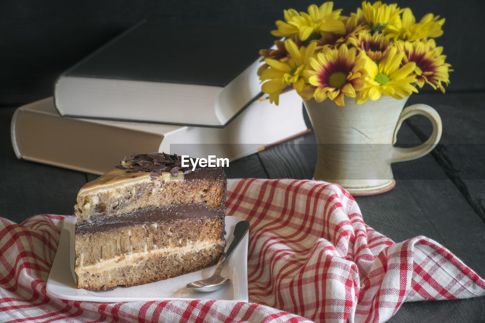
Q: Give me the range from the camera to the black book cover.
A: Roughly 28.3 inches from the viewpoint.
Q: How far is the cake slice from me, looking through this camera?
A: Somewhere near 21.0 inches.
Q: How far is the surface at (89, 138) from where the picture was taken?
A: Roughly 26.4 inches from the viewpoint.
Q: Quick one: how much further out is the ceramic mug at (365, 141) than the white square plate at (151, 290)?
A: Just about 3.6 inches.
Q: The black book cover at (176, 53) from the beige book at (144, 136), distance?
A: 4.3 inches
